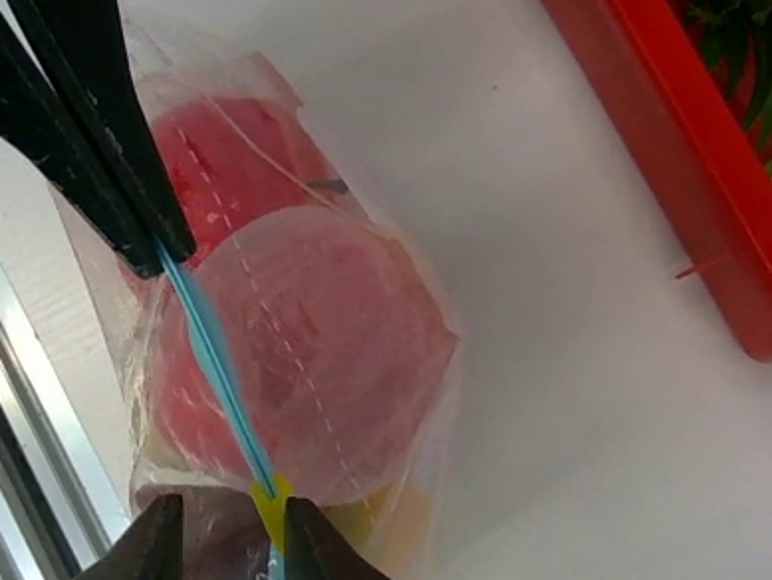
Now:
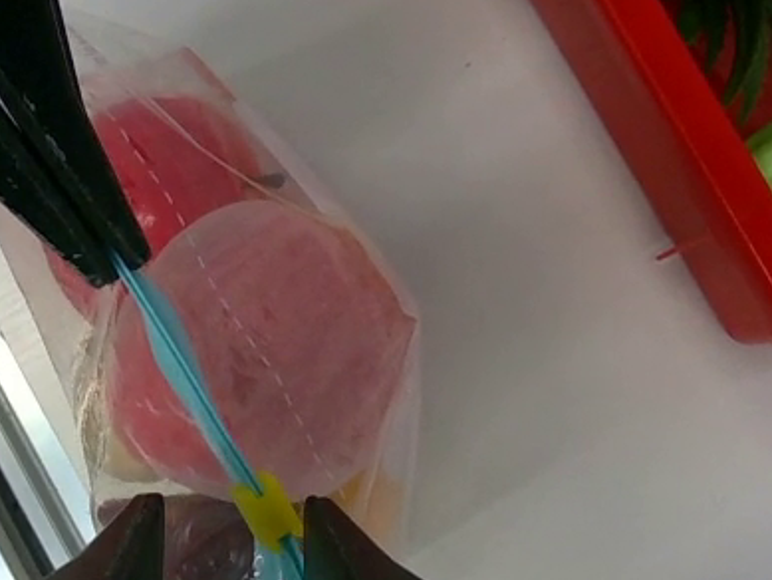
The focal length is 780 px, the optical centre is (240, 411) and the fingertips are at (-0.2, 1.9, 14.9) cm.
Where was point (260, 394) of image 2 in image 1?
[292, 397]
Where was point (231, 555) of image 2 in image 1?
[247, 551]
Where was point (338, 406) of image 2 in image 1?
[369, 415]
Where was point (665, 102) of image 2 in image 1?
[687, 125]
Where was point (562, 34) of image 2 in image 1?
[587, 61]
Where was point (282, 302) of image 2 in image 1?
[323, 310]
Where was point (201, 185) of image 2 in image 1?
[255, 189]
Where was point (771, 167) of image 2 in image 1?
out of view
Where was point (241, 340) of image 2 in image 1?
[278, 343]
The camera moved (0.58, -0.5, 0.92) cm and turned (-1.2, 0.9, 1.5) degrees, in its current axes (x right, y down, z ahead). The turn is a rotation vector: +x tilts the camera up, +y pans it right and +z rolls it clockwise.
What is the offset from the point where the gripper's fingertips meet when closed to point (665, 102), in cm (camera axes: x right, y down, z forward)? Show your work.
Match in image 1: (687, 125)
Lens distortion: small
Without the rotation = (687, 125) rotated by (1.2, -0.9, -1.5) degrees = (667, 97)
Disparity in y = 97 - 102 = -5 px, too small to triangulate
Depth: about 21.6 cm
Right of the camera: about 12.0 cm
Down from the camera: about -8.7 cm
From the fingertips = (right, down, depth) - fingertips = (12.0, -8.7, 21.6) - (-0.2, 1.9, 14.9) = (12.2, -10.6, 6.7) cm
Between the fingers? no
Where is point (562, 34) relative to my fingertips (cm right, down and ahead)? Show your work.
Match in image 1: (587, 61)
Lens distortion: small
Without the rotation = (587, 61) rotated by (1.2, -0.9, -1.5) degrees = (566, 35)
Disparity in x = 566 - 562 = 4 px, too small to triangulate
Depth: about 28.3 cm
Right of the camera: about 11.9 cm
Down from the camera: about -13.8 cm
From the fingertips = (right, down, depth) - fingertips = (11.9, -13.8, 28.3) - (-0.2, 1.9, 14.9) = (12.1, -15.7, 13.4) cm
Between the fingers? no
